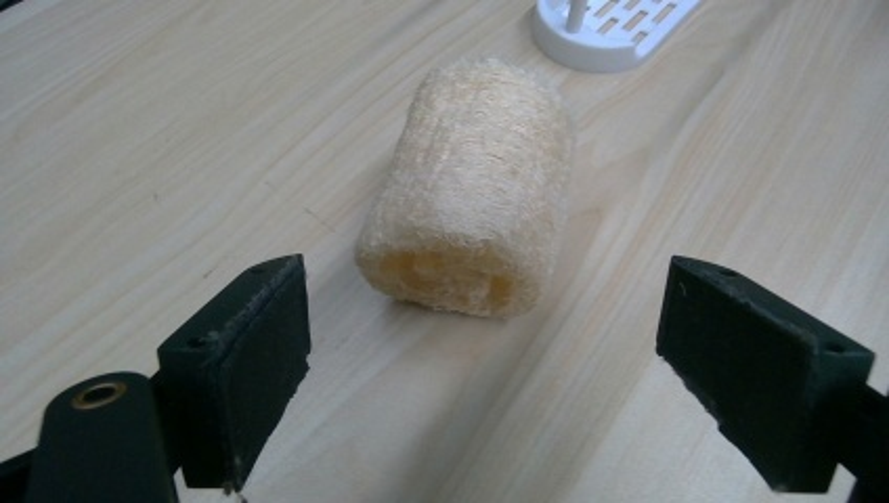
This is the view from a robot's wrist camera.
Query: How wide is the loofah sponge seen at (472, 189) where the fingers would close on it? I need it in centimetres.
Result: Approximately 5.5 cm.
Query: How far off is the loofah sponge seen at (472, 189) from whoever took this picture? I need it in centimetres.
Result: Around 12.8 cm.
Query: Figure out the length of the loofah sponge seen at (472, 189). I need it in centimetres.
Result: About 8.5 cm.
